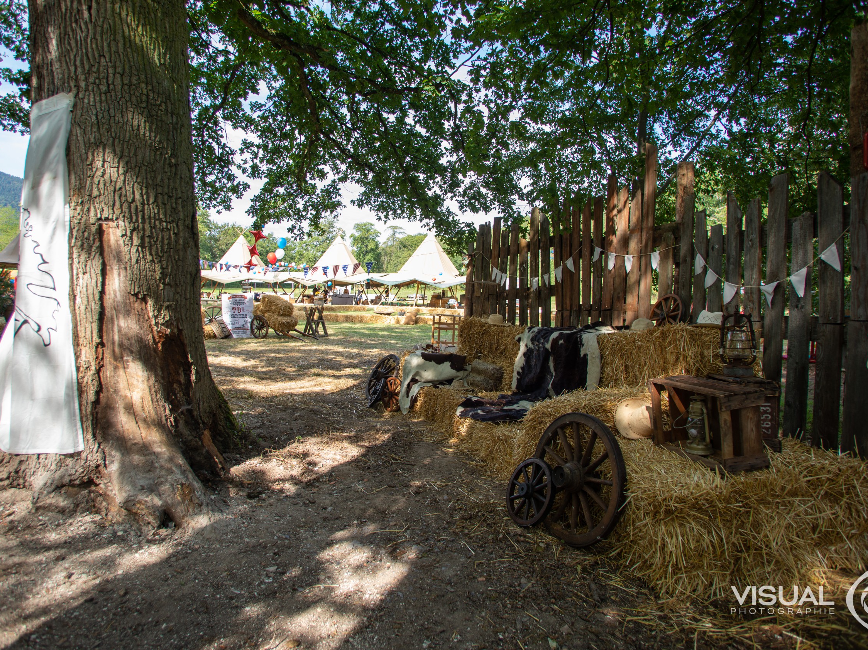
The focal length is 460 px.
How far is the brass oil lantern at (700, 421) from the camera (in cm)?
255.7
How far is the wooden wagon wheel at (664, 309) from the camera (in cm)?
407.8
